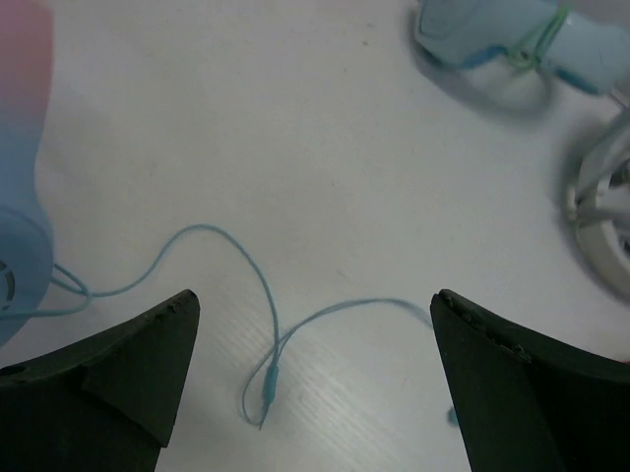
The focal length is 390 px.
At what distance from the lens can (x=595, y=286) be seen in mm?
382

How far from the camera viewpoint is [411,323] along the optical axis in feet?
1.04

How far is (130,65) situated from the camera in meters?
0.32

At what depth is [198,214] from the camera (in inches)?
11.78

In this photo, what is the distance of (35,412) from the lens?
6.3cm

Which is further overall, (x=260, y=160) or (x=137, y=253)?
(x=260, y=160)

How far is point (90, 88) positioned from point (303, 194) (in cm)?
19.2

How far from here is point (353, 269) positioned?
0.32 metres

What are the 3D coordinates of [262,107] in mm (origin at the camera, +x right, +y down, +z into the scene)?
(-51, -117, 345)

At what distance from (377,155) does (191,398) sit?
0.833ft

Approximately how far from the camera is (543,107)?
0.45 m

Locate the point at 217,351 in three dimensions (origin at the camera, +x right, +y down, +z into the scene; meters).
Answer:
(-0.072, 0.080, 0.272)

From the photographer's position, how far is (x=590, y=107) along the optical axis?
1.536 ft

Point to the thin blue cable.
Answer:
(266, 286)

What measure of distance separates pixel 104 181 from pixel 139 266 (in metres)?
0.07

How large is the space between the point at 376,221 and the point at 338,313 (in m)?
0.09

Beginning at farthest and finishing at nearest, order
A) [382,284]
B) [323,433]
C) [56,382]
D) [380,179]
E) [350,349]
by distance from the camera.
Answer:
[380,179] > [382,284] > [350,349] > [323,433] > [56,382]
